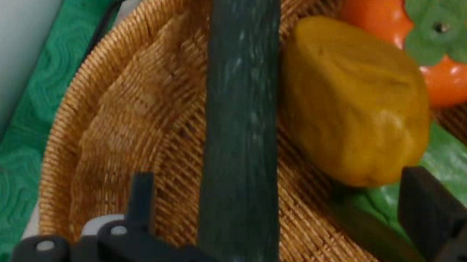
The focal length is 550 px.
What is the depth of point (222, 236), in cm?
24.6
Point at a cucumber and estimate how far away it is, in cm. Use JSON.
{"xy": [238, 197], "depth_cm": 24.9}
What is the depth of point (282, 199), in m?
0.337
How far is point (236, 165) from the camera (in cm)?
25.3
